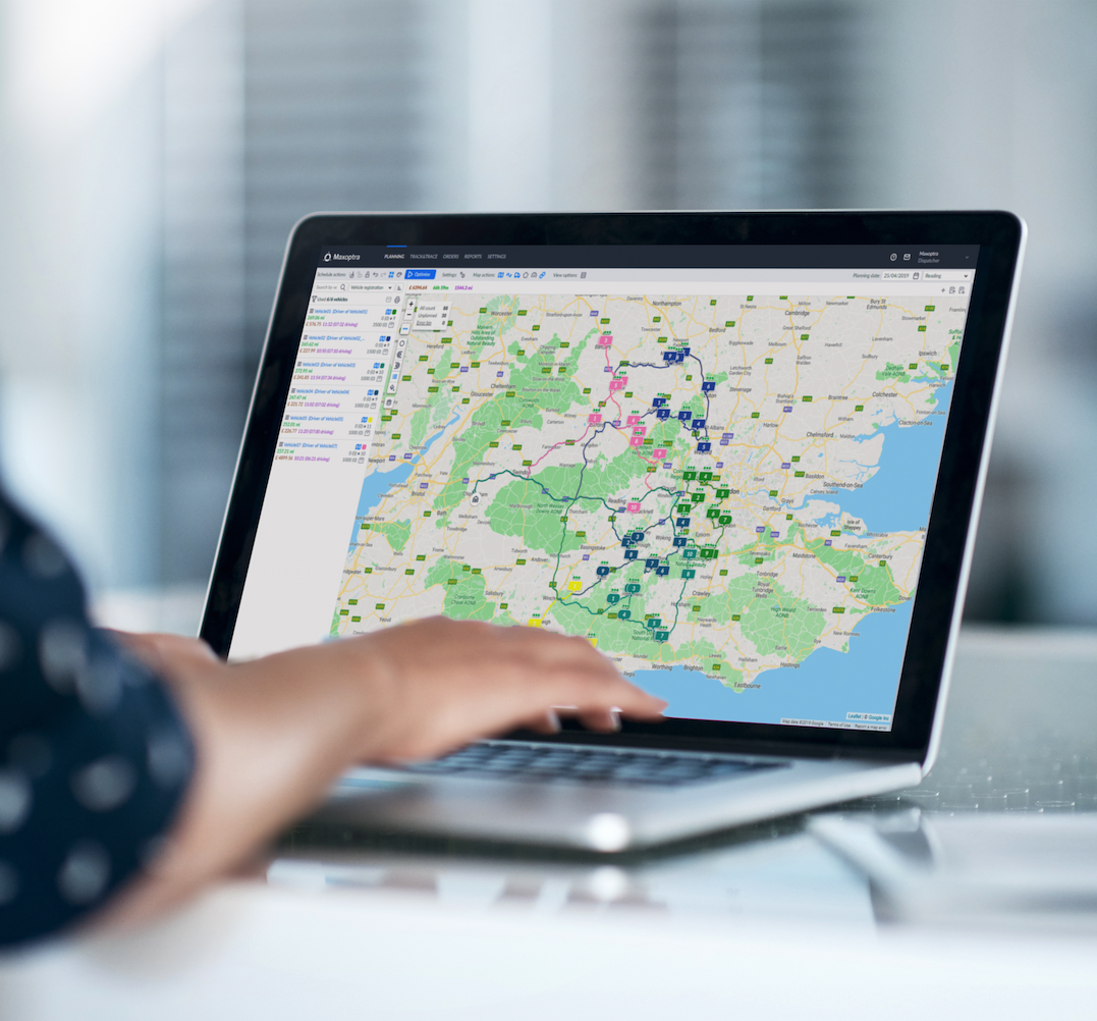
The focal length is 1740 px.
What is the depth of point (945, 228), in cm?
70.9
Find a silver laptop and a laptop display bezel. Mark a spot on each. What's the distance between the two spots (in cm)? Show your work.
Silver laptop: pixel (629, 495), depth ≈ 71.6 cm
Laptop display bezel: pixel (683, 228), depth ≈ 74.7 cm
Difference in the image plane ≈ 11.8 cm
Depth difference = 74.7 − 71.6 = 3.1 cm
Straight-line distance = √(difference in the image plane² + depth difference²) = √(11.8² + 3.1²) = 12.2 cm
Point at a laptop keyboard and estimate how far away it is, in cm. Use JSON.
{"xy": [584, 764], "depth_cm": 62.1}
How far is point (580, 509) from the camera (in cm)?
72.0
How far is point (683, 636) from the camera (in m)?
0.692
